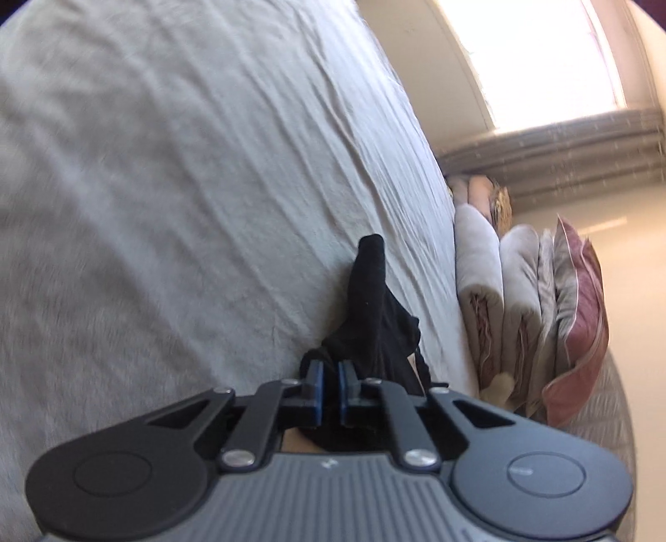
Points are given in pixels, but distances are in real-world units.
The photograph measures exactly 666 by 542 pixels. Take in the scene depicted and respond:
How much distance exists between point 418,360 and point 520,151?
2.311 metres

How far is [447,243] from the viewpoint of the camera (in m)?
0.876

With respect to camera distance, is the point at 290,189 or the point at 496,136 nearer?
the point at 290,189

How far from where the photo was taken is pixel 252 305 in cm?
15.8

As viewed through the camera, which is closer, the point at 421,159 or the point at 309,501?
the point at 309,501

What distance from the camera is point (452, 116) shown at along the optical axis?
194.2cm

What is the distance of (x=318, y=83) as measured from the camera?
30.0 centimetres

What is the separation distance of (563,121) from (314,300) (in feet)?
8.294

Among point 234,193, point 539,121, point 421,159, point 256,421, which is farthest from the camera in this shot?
point 539,121

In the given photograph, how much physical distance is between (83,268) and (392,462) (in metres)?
0.111

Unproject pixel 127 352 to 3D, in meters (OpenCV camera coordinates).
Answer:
(-0.072, 0.021, 0.093)

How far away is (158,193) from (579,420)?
1.421m

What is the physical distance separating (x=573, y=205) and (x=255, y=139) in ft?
9.223

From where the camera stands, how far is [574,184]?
72.63 inches

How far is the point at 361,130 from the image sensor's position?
395 millimetres

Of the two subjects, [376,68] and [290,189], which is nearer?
[290,189]

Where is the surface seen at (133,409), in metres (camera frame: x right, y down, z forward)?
(-0.069, 0.041, 0.090)

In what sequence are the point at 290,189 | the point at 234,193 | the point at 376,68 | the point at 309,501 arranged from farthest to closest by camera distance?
the point at 376,68, the point at 290,189, the point at 234,193, the point at 309,501

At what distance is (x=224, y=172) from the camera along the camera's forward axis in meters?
0.155

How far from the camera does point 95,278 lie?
8.7cm

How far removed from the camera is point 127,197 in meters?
0.102

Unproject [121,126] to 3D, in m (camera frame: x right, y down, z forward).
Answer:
(-0.090, -0.072, 0.098)

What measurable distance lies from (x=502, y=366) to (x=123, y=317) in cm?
100.5
